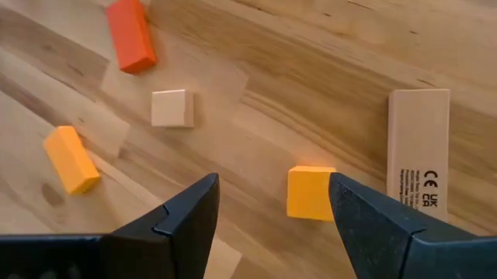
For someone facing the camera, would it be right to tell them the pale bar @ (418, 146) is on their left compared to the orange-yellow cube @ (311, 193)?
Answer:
Yes
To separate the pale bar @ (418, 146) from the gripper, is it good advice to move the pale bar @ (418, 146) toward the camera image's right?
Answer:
Yes
